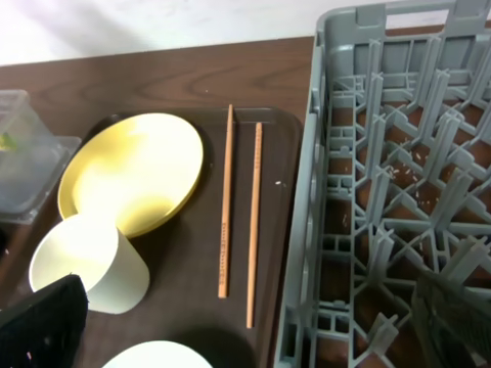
(1) With pixel columns counted from the left edge, is the yellow plate at 133,172's column minus the centre column negative or positive?
Solution: Negative
(2) Is a small leftward camera yaw a good way to centre the cup?
Solution: Yes
(3) Would cropping away the right half of this picture keep the cup in view?
Solution: Yes
